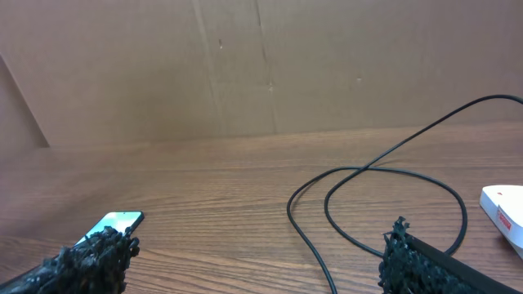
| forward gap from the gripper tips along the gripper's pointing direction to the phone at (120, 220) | 270 mm. |
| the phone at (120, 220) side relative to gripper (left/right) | Left. |
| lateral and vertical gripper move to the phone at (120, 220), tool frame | Left: 229 mm; down: 219 mm. |
